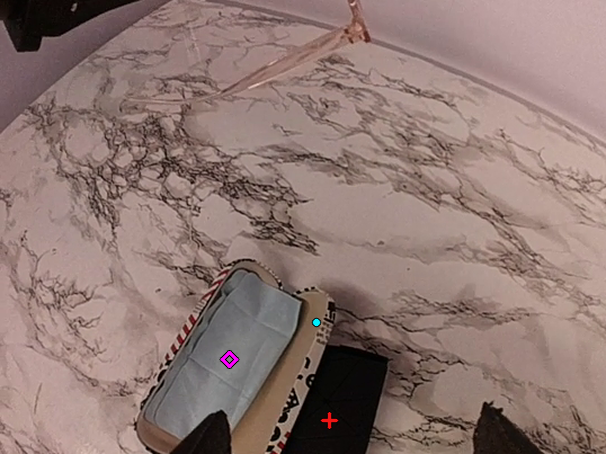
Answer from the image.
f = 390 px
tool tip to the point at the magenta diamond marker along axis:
139 millimeters
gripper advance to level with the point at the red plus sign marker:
96 millimeters
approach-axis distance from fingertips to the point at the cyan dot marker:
144 millimeters
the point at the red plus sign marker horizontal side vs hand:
left
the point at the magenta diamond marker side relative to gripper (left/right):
left
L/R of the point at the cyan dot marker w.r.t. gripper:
left
